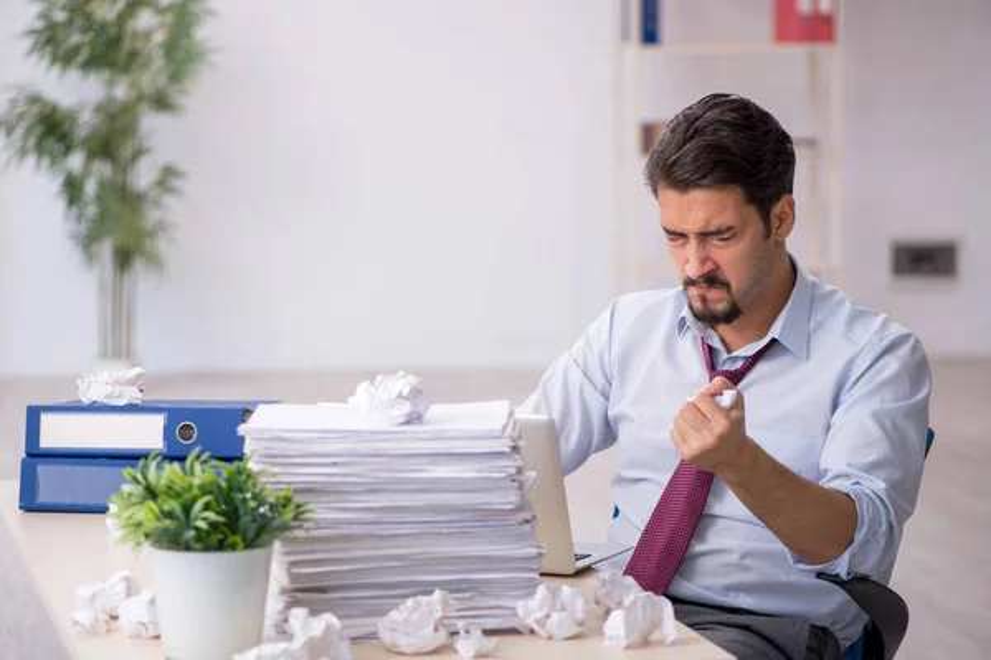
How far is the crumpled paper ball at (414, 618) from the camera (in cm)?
269.5
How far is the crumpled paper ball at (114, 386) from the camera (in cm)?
333.9
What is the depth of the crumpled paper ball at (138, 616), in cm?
273.2
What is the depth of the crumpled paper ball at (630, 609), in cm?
274.4
